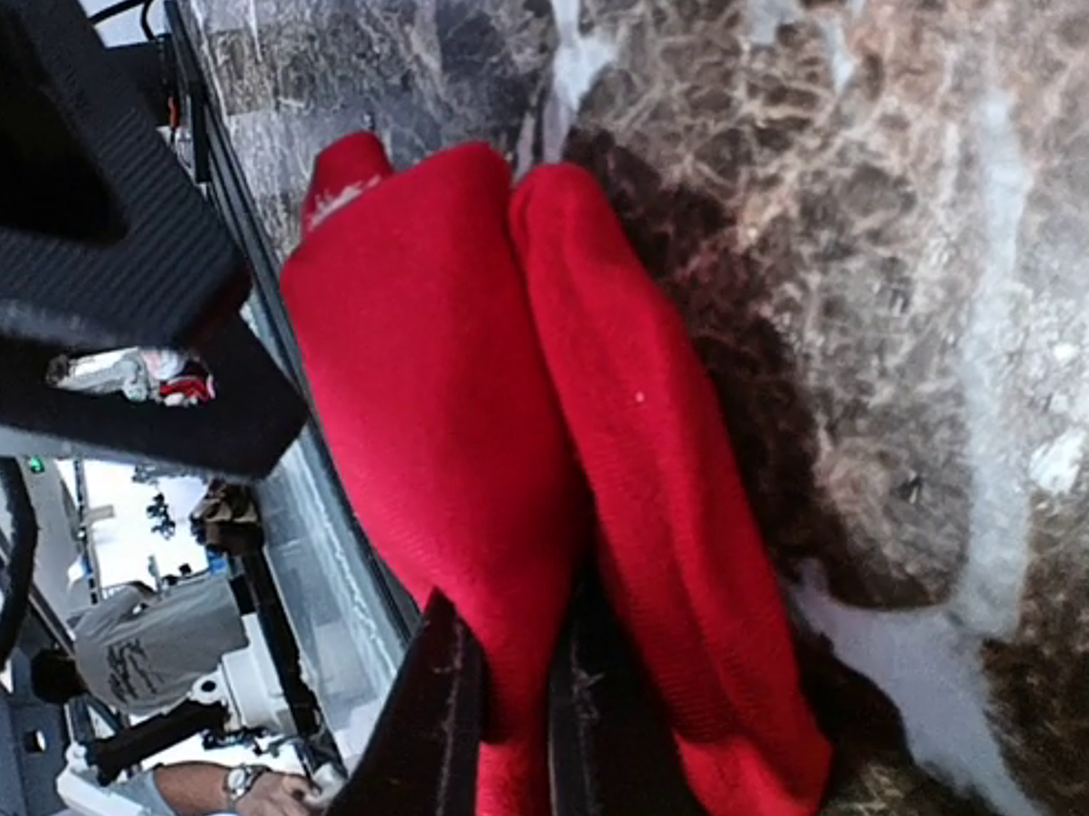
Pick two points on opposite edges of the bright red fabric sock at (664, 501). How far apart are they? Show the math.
Real size ≈ 1.3 cm
Edges: (597, 524), (737, 478)
Size in pixels = √((737 − 597)² + (524 − 478)²) = 147 px
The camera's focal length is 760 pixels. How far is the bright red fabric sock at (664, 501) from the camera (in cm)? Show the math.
Depth = focal length × real size / size in pixels = 760 × 1.3 / 147 = 6.7 cm
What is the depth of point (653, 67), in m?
0.065
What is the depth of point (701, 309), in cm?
6.7
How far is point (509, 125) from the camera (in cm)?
9.2
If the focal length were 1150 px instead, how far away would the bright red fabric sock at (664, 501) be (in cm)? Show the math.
Depth = focal length × real size / size in pixels = 1150 × 1.3 / 147 = 10.2 cm
